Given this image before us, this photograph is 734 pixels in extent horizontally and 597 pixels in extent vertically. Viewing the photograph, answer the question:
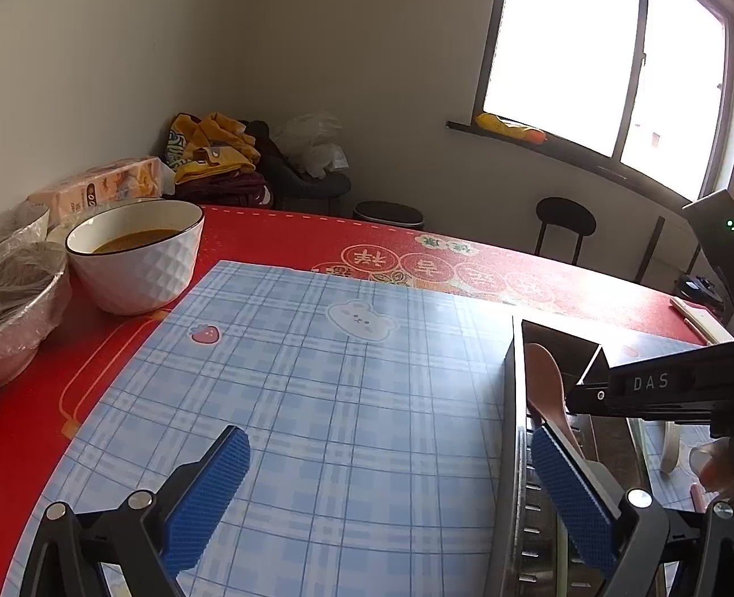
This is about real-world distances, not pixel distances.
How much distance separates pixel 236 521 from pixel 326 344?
6.26 inches

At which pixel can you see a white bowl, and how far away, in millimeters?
(135,255), 234 millimeters

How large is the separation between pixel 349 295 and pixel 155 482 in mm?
248

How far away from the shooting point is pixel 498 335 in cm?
32.3

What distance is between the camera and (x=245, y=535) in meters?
0.136

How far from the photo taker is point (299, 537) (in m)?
0.141

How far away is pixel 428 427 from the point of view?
0.709 ft

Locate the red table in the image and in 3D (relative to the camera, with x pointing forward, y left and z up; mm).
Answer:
(289, 232), at (483, 110, 95)

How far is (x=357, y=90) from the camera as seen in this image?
3.440 feet

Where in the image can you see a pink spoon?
[544, 375]

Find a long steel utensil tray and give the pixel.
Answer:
[510, 459]

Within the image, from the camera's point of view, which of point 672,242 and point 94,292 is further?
point 672,242

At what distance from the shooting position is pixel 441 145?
1121 millimetres

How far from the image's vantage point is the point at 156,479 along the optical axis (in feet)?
0.495

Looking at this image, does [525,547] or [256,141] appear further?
[256,141]

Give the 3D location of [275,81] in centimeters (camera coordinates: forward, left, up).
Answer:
(103.5, 33.2, 76.9)

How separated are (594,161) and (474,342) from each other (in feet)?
4.474

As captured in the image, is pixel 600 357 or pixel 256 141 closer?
pixel 600 357

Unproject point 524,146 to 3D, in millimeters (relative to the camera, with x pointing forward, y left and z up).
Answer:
(1087, -554, 558)

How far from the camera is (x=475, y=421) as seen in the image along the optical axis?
0.735 feet

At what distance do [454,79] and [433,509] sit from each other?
4.079ft
